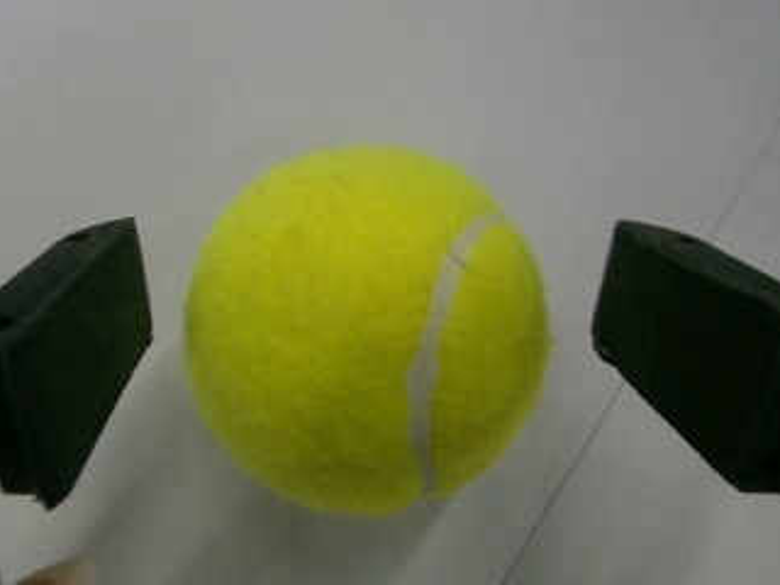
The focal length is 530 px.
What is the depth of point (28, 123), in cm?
13.8
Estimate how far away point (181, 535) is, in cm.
11.4
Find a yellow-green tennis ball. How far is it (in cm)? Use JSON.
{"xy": [369, 340], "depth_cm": 6.9}
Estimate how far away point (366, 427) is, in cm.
7.1
